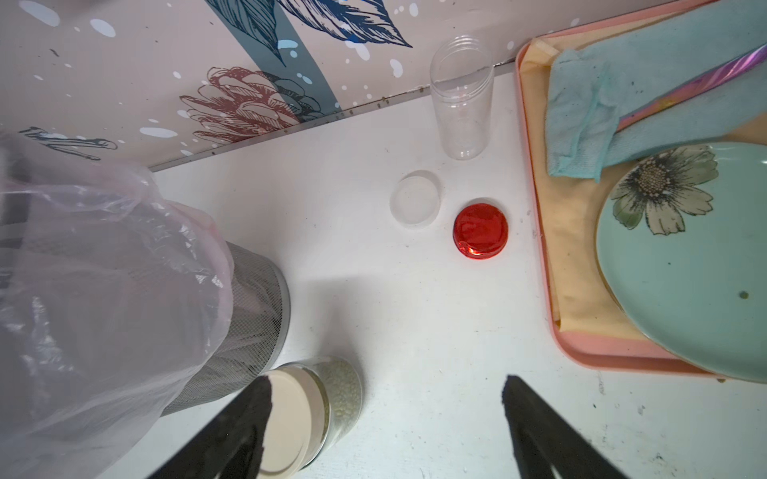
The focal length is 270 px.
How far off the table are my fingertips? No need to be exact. 9 in
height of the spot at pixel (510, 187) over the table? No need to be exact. 0 in
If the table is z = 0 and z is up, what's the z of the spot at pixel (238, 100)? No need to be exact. 2 in
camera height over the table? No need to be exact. 13 in
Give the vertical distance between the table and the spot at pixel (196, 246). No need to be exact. 7 in
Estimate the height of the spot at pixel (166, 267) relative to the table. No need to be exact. 8 in
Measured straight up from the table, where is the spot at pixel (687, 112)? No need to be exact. 1 in
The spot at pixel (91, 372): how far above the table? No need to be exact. 9 in
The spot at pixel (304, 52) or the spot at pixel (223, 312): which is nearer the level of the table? The spot at pixel (304, 52)
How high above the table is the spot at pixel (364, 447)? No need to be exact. 0 in
